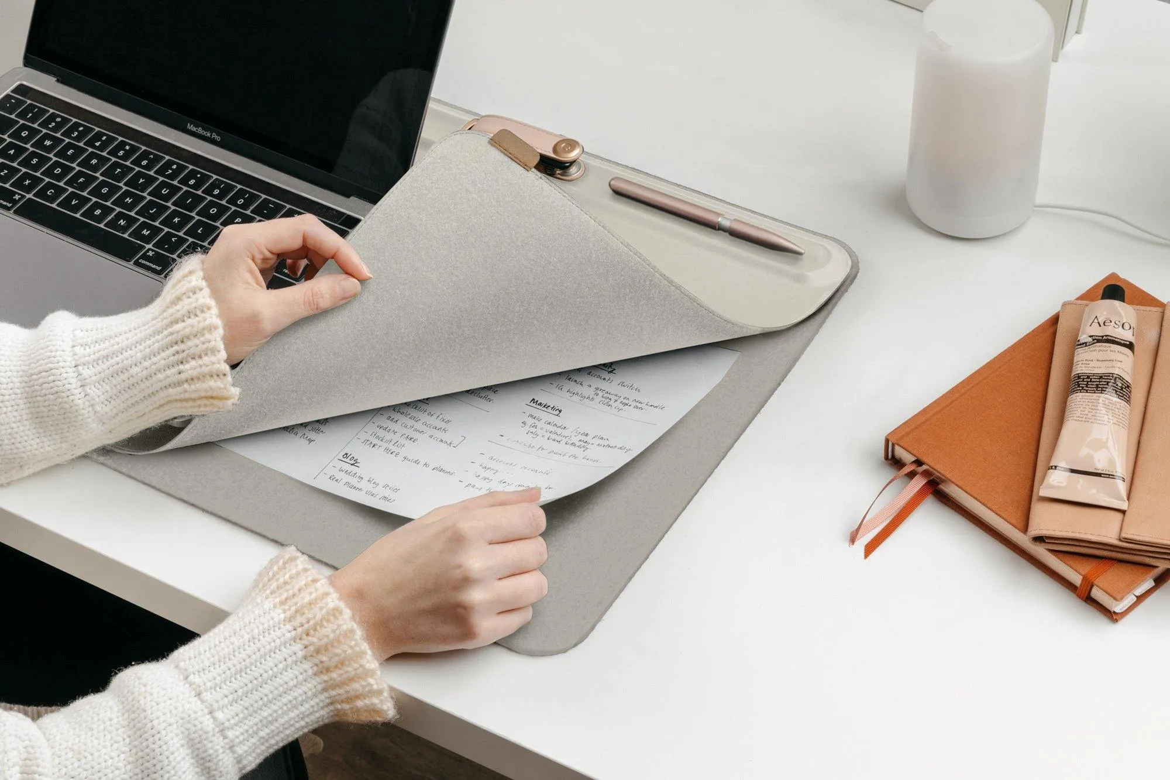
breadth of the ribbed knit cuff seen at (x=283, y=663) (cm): 9
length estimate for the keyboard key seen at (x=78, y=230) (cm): 8
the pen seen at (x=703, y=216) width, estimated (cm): 1
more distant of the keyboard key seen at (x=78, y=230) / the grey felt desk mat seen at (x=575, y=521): keyboard key
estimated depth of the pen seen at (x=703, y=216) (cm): 110
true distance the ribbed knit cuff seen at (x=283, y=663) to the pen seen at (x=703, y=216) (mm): 394
